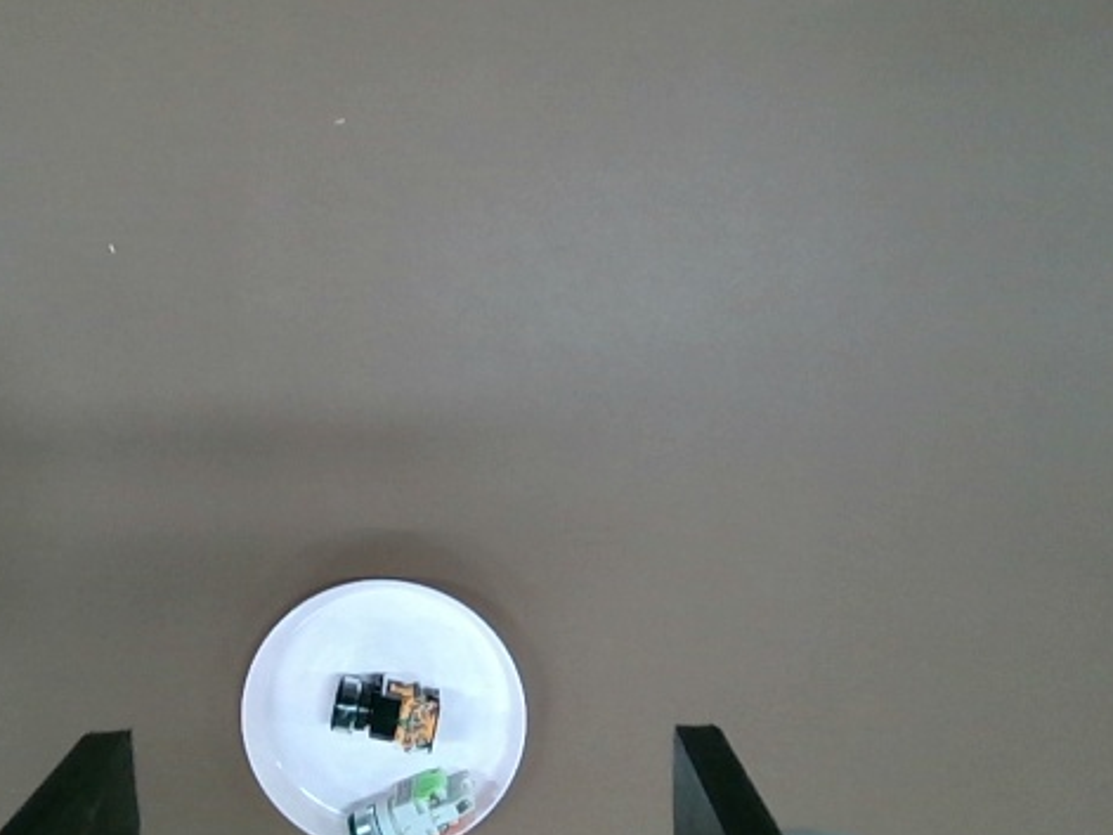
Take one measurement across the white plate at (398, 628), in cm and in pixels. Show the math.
Physical size ≈ 18.4 cm
Edge pixels: (242, 717), (525, 717)
Size in the image = 525 − 242 = 283 px
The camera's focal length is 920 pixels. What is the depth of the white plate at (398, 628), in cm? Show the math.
Distance = focal length × physical size ÷ size in the image = 920 × 18.4 ÷ 283 = 59.8 cm
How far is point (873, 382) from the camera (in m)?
0.590
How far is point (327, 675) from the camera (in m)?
0.599
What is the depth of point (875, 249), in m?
0.583
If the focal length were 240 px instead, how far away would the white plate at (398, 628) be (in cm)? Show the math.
Distance = focal length × physical size ÷ size in the image = 240 × 18.4 ÷ 283 = 15.6 cm
